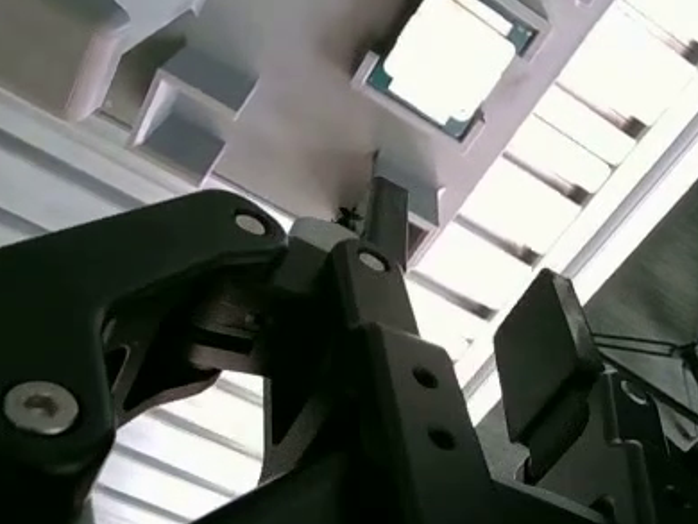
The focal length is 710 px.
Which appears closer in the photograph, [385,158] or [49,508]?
[49,508]

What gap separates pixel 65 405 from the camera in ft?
0.23

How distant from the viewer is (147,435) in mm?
433

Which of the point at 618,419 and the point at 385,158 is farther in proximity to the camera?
the point at 385,158

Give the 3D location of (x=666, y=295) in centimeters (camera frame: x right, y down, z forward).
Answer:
(61.3, 6.5, 132.0)

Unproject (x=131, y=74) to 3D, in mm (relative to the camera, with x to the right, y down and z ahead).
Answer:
(-93, -81, 320)

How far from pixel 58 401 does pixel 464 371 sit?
0.34 metres

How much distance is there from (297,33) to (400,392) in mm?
249

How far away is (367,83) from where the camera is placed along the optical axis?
29.9cm

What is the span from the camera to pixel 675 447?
106mm

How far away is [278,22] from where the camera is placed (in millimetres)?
302

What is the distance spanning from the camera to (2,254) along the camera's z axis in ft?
0.28

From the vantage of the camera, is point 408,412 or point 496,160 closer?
point 408,412

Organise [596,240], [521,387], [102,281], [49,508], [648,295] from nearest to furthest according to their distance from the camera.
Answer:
[49,508] < [102,281] < [521,387] < [596,240] < [648,295]

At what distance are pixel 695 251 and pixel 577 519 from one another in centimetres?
133.3

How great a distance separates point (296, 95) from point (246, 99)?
0.03 m

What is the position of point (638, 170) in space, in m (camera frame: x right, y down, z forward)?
(0.136, -0.043, 0.327)

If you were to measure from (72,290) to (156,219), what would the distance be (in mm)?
21

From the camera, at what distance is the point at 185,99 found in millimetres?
322

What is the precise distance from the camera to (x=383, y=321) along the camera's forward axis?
0.10 metres

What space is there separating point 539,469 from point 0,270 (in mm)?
89

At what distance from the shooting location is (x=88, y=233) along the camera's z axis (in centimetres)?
9.3

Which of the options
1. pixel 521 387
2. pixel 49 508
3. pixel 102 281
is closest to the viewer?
pixel 49 508
